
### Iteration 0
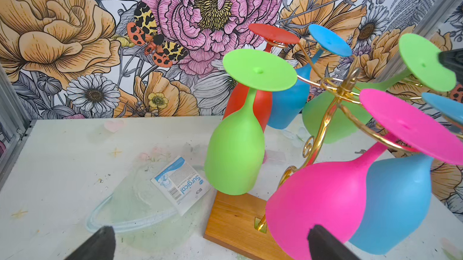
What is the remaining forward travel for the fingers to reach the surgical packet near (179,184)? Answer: 11.8 in.

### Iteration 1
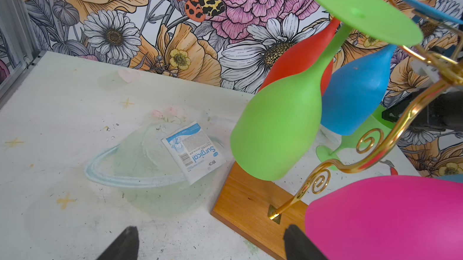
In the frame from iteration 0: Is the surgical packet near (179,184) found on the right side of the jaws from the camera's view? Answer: No.
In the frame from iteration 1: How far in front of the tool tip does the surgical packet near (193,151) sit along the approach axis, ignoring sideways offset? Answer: 11.4 in.
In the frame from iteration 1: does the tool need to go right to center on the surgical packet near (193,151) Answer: No.
